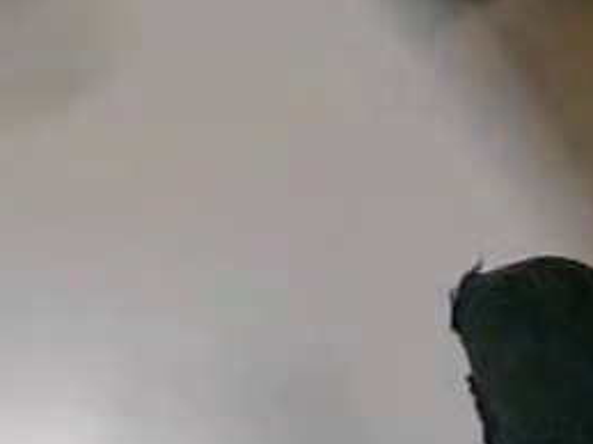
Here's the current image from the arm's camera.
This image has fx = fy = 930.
At what distance from the camera does pixel (472, 305) appear, in cm? Roughly is fine.
roughly 10 centimetres
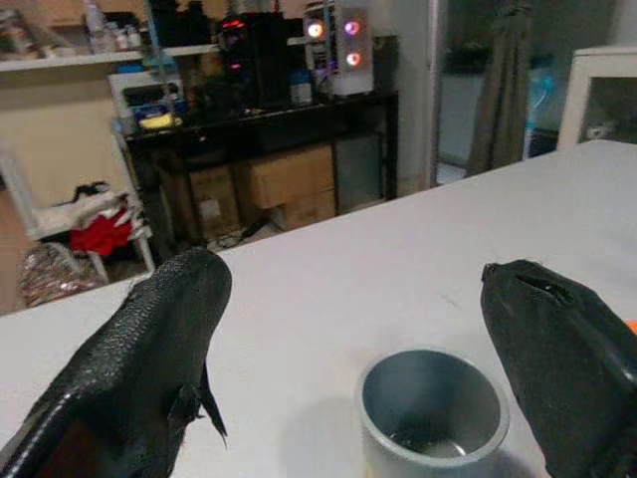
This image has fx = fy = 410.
At what distance from the camera does pixel (590, 331) appear, in cm? Roughly is fine.
roughly 7 centimetres
